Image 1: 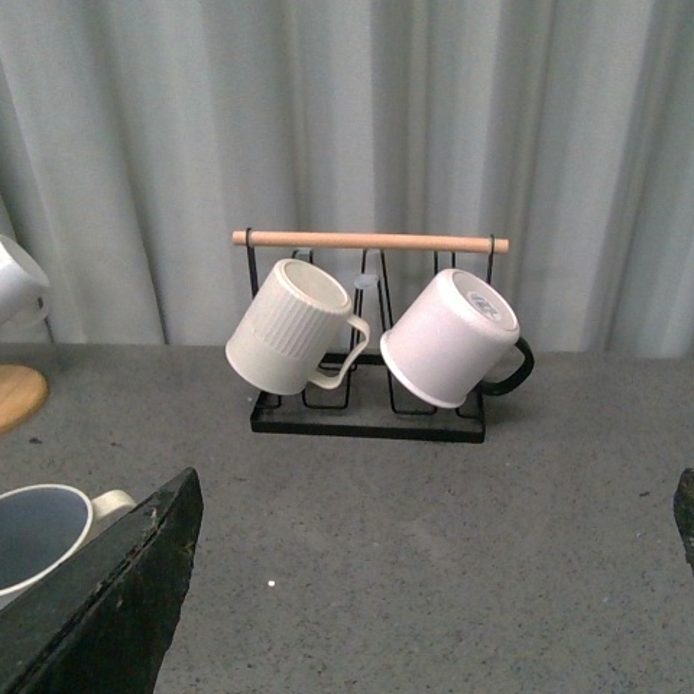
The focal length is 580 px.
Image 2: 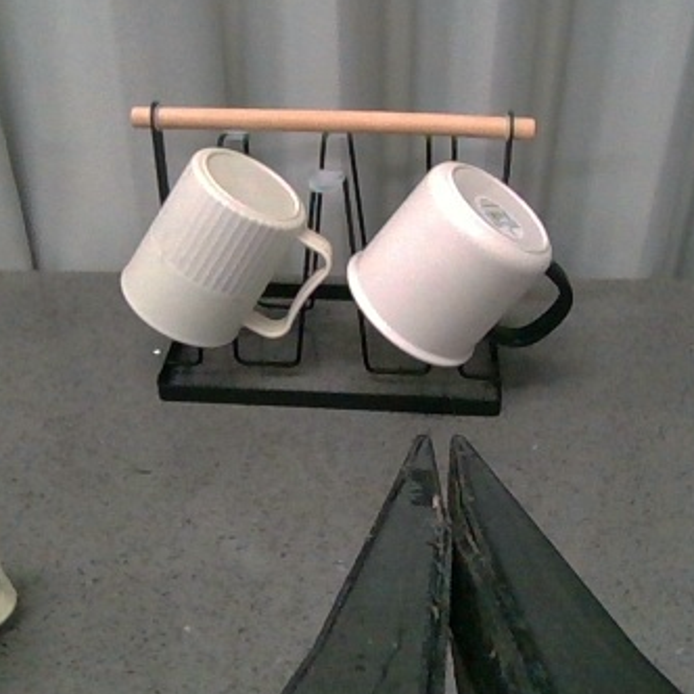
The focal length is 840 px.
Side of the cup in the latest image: right.
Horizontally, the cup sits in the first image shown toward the right.
